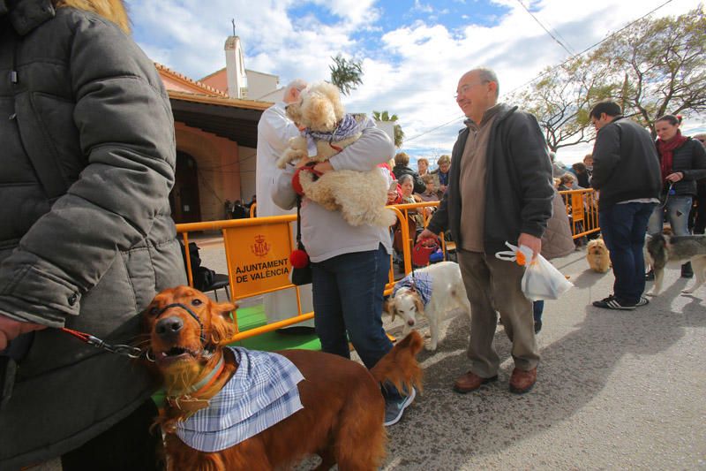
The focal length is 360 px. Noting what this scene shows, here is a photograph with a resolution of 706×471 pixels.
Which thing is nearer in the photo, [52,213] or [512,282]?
[52,213]

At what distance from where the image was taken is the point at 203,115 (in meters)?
12.4

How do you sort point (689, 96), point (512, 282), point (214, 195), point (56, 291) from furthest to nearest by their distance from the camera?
1. point (689, 96)
2. point (214, 195)
3. point (512, 282)
4. point (56, 291)

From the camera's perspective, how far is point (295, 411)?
4.78 feet

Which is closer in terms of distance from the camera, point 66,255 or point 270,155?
point 66,255

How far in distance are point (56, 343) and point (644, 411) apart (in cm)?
318

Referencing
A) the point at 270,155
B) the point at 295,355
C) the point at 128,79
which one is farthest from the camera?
the point at 270,155

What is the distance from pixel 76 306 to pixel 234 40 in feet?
81.9

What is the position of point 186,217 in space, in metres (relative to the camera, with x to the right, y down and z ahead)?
(-7.92, -0.84, 17.03)

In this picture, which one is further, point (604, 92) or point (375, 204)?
point (604, 92)

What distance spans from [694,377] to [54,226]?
3.94m

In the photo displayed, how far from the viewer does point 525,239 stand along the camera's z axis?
233 cm

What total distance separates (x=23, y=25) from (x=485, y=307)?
2.96m

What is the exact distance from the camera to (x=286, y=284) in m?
3.25

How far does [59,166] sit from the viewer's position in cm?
112

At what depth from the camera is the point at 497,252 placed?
2527mm

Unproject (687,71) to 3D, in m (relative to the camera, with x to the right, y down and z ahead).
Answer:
(19.25, -9.43, 20.55)

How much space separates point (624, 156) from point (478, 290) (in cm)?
268

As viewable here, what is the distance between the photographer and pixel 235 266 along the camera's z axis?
9.86 feet

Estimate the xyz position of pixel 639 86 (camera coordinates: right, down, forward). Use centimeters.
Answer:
(1800, -937, 2247)

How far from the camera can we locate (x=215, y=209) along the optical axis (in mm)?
16766

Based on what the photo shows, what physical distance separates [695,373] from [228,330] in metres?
3.46

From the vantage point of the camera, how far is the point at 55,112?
110 centimetres
